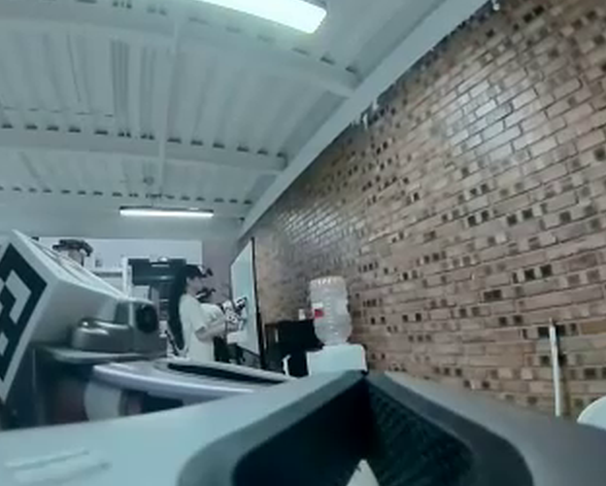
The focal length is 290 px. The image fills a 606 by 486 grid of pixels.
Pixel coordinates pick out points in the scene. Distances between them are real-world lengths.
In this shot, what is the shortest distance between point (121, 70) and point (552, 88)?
2783mm

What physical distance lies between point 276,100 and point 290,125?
425mm

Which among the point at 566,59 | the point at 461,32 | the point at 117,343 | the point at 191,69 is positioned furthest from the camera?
the point at 191,69

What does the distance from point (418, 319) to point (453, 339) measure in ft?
0.824

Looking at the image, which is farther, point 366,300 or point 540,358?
point 366,300

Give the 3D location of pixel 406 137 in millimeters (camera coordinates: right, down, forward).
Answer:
(603, -635, 1599)

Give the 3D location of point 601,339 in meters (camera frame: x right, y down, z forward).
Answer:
(1.021, 0.366, 0.681)

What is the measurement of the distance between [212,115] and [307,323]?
2090 millimetres

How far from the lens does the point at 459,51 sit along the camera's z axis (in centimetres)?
122.2

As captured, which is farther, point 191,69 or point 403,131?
point 191,69

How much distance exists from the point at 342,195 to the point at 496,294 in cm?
140.8

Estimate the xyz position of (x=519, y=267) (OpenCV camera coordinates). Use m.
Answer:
(0.878, 0.111, 0.993)

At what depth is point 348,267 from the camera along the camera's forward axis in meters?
2.162

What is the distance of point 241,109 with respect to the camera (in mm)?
2645

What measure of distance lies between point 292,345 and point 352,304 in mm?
561

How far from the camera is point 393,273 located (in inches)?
67.50

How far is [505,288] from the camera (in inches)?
41.26

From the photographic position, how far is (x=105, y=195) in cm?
407.9

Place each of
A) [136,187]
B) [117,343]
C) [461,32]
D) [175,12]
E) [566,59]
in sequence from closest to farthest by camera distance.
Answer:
[117,343] < [566,59] < [461,32] < [175,12] < [136,187]

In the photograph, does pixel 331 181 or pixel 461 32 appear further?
pixel 331 181

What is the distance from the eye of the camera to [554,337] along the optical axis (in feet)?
2.729

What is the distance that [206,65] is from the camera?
2068 mm

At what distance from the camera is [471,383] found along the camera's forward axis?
119.1 centimetres
